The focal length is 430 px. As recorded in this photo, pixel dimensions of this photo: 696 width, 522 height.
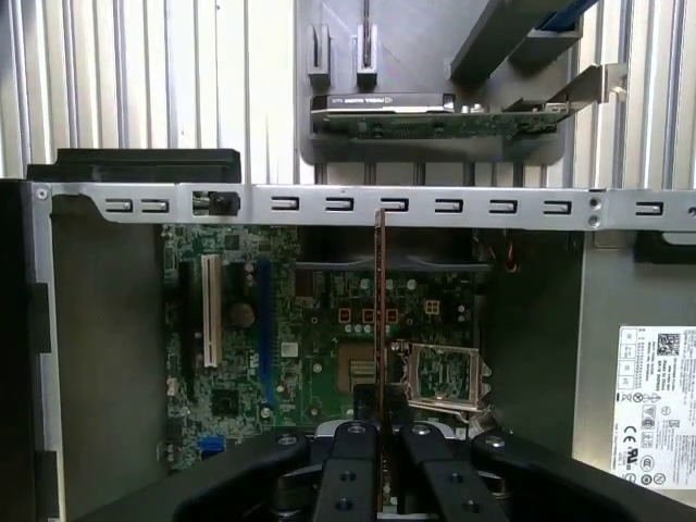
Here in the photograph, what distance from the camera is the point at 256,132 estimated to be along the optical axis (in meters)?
0.336

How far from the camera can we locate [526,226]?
173 mm

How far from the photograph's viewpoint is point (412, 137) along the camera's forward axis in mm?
315

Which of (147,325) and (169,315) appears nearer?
(147,325)

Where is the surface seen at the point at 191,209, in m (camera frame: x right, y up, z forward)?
(-0.064, 0.023, 0.176)

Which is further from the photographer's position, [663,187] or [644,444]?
[663,187]

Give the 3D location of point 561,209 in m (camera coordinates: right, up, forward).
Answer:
(0.086, 0.023, 0.173)

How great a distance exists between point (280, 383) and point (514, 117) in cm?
25.6

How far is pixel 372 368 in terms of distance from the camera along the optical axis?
13.46 inches

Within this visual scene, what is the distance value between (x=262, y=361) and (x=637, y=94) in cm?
36.1

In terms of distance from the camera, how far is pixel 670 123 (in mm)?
333

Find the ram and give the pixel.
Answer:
(380, 310)

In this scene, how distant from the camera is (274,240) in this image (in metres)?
0.335

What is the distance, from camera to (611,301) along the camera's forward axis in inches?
7.54

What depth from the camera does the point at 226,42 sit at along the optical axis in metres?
0.330

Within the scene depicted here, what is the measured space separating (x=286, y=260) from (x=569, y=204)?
215 millimetres

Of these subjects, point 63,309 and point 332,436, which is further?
point 63,309

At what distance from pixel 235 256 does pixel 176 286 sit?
53 mm

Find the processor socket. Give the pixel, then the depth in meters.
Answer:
(353, 361), 0.341 meters
